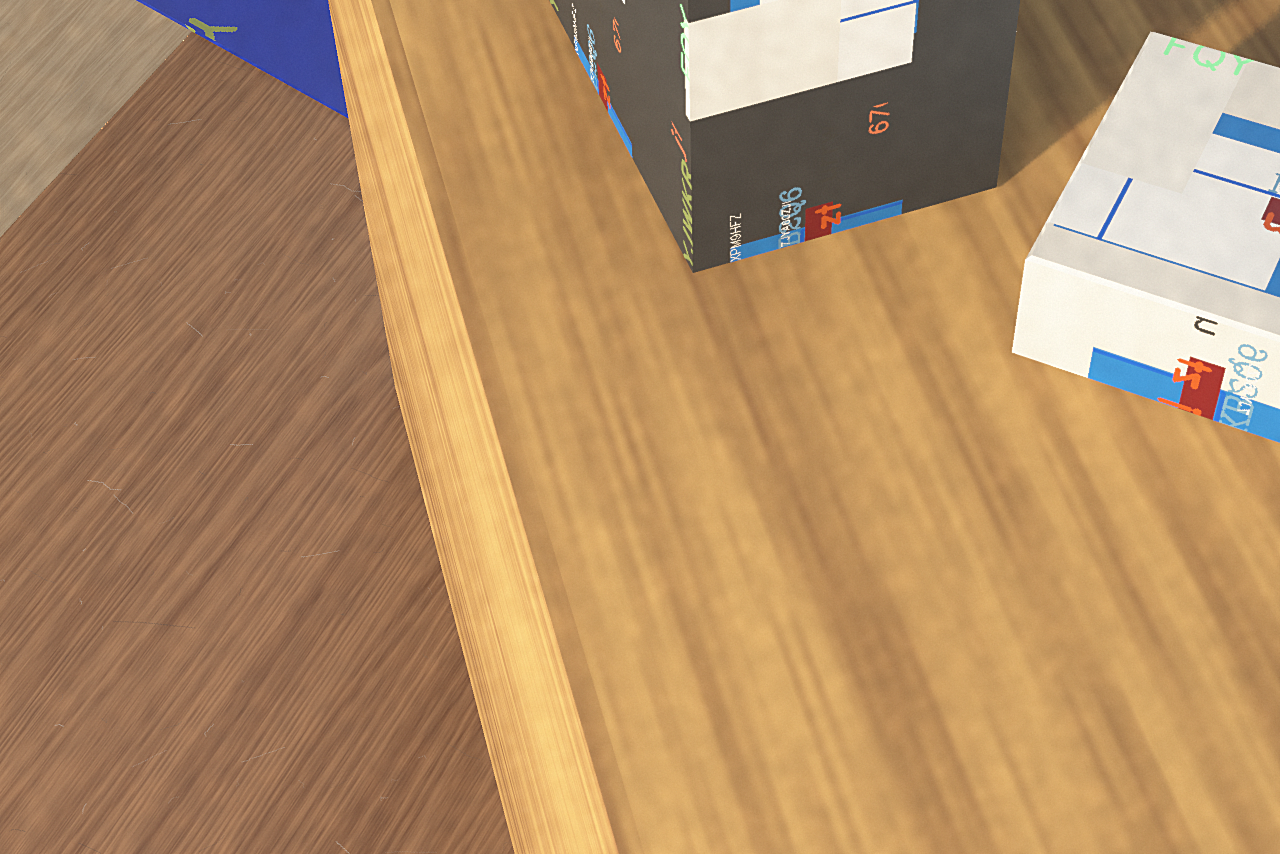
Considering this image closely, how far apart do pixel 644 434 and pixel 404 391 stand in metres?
0.36

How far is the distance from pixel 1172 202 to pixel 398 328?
347 mm

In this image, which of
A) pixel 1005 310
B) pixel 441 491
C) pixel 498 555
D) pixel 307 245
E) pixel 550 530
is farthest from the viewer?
pixel 307 245

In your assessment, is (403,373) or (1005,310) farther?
(403,373)

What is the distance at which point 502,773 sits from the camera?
68.0 cm

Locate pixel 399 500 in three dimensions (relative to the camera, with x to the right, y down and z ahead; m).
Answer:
(-0.087, 0.027, 0.809)

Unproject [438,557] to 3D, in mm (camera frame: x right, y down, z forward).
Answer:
(-71, 46, 792)

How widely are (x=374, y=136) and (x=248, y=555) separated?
0.759ft

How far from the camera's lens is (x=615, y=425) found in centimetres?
42.2

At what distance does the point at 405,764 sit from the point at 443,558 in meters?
0.07

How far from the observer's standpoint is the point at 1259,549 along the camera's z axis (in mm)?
399

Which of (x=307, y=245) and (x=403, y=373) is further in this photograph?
(x=307, y=245)

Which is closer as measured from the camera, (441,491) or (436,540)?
(441,491)

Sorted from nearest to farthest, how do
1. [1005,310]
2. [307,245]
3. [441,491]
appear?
[1005,310], [441,491], [307,245]

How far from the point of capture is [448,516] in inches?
26.13

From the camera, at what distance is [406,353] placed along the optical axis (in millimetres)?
700

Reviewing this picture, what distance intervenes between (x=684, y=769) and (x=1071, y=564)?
8.1 cm

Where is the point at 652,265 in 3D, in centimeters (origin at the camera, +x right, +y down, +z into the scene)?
(0.3, -3.2, 44.9)

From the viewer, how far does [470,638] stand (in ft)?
2.27

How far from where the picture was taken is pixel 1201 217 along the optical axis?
415 mm

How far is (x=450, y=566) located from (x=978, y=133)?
320 millimetres

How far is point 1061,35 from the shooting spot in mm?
490

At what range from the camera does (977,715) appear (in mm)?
378
